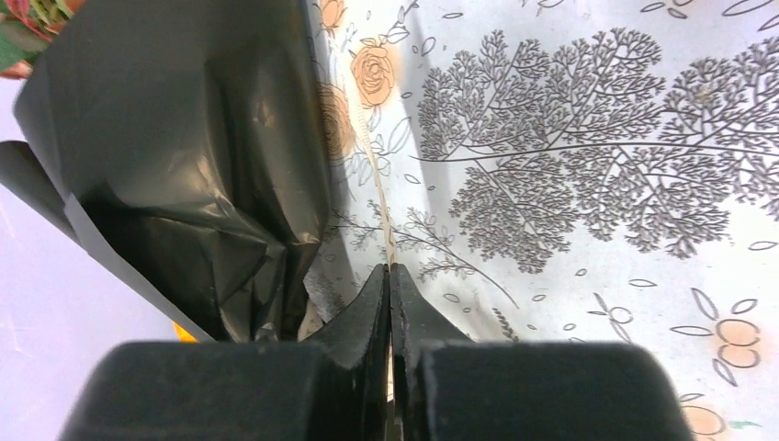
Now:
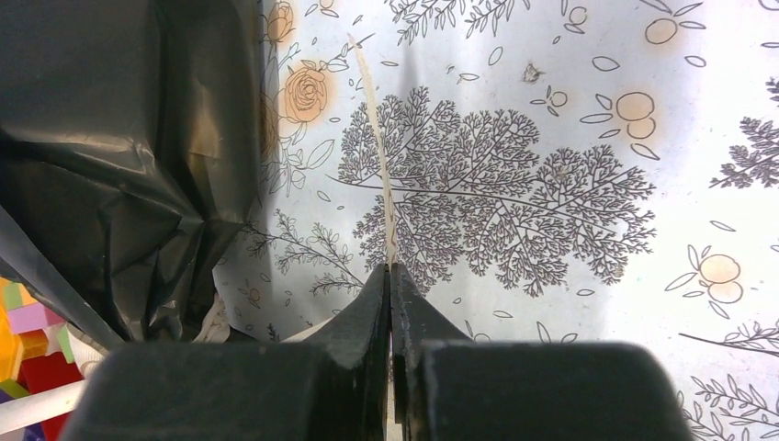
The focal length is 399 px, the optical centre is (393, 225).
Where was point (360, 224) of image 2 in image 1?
[455, 202]
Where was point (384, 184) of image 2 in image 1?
[473, 154]
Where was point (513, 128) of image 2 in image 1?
[620, 51]
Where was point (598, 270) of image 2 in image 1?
[777, 214]
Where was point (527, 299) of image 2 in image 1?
[674, 263]
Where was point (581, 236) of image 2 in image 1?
[744, 173]
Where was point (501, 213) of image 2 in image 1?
[621, 162]
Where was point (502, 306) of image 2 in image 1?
[641, 273]
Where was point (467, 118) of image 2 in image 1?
[557, 54]
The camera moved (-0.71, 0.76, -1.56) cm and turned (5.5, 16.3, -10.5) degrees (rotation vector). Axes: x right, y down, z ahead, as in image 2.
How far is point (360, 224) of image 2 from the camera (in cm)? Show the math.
Same point in image 1: (455, 202)
Lens distortion: small
Corrected for the turn = (455, 202) rotated by (-5.5, -16.3, 10.5) degrees = (341, 242)
Disparity in x = 341 − 360 = -19 px
Pixels from centre = 341 − 393 = -52 px
Depth = (focal length × move right − pixels from centre × move ahead) ÷ disparity = (399 × (-0.71) − (-52) × (-1.56)) ÷ (-19) = (-283.29 − 81.12) ÷ (-19) = -364.41 ÷ (-19) = 19.2 cm
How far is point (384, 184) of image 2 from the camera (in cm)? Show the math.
Same point in image 1: (473, 154)
Lens distortion: small
Corrected for the turn = (473, 154) rotated by (-5.5, -16.3, 10.5) degrees = (366, 199)
Disparity in x = 366 − 384 = -18 px
Pixels from centre = 366 − 393 = -27 px
Depth = (focal length × move right − pixels from centre × move ahead) ÷ disparity = (399 × (-0.71) − (-27) × (-1.56)) ÷ (-18) = (-283.29 − 42.12) ÷ (-18) = -325.41 ÷ (-18) = 18.1 cm
